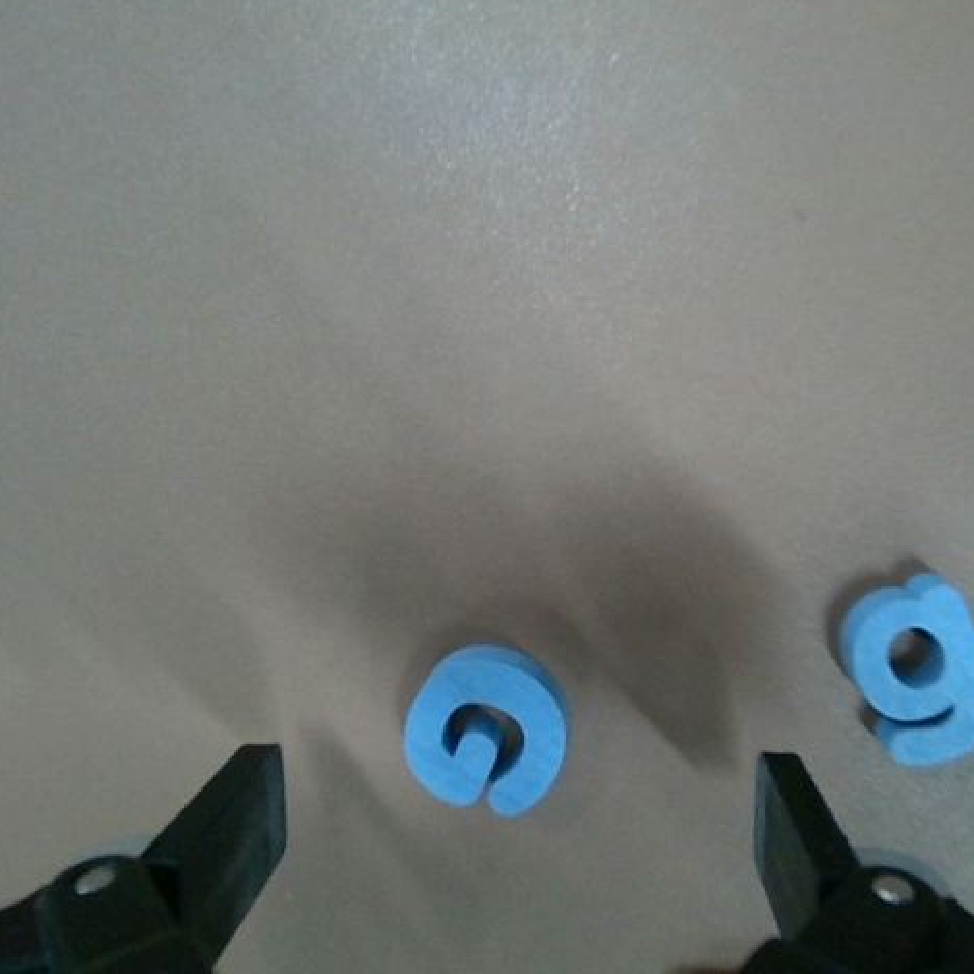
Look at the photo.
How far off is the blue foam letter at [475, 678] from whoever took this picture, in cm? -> 15.6cm
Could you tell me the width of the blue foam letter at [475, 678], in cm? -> 3.1cm
